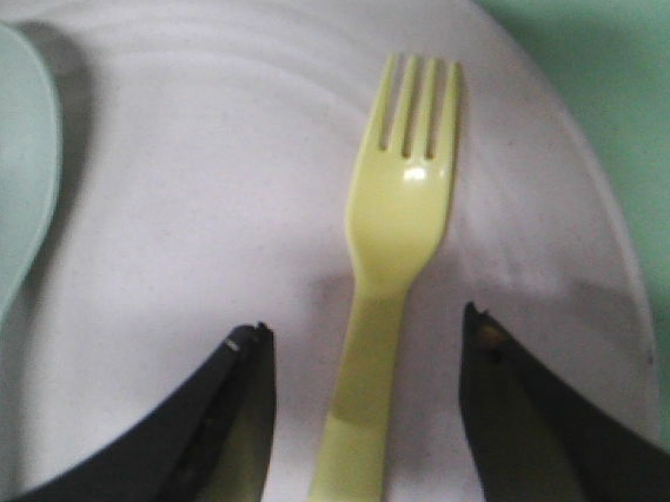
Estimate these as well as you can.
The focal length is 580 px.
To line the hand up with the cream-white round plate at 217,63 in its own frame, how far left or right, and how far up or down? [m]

left: 0.040m, up: 0.051m

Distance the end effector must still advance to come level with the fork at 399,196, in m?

around 0.040m

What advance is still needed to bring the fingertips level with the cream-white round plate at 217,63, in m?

around 0.064m

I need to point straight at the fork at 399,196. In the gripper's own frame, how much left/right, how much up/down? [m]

right: 0.009m, up: 0.022m

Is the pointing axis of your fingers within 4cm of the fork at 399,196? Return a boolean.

true

